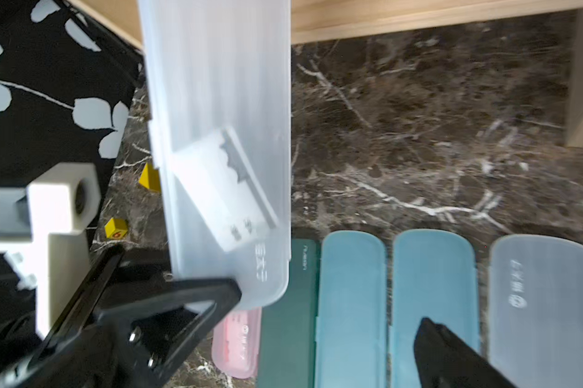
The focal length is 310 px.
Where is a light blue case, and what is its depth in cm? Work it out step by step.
Pixel: (350, 323)
Opposite edges: (316, 329), (385, 330)
Size in the image = sqrt((385 - 316)^2 + (330 - 329)^2) = 69 px
Real size: about 7.8 cm
Distance = focal length * real size / size in the image = 310 * 7.8 / 69 = 35.0 cm
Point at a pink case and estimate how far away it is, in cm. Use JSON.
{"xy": [234, 350], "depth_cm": 42.3}
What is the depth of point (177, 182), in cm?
18.5
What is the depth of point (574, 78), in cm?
29.9
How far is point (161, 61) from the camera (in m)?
0.16
